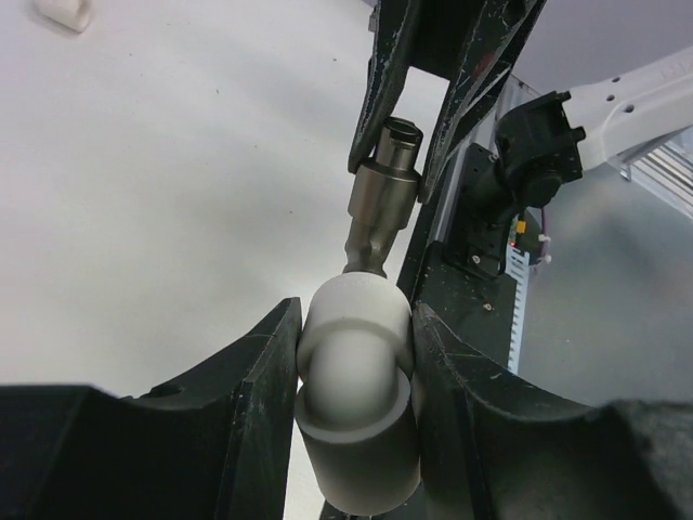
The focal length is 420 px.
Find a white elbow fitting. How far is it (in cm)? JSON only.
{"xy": [354, 414], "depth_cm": 11.0}
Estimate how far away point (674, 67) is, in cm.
35.4
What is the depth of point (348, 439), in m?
0.11
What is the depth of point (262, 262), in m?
0.38
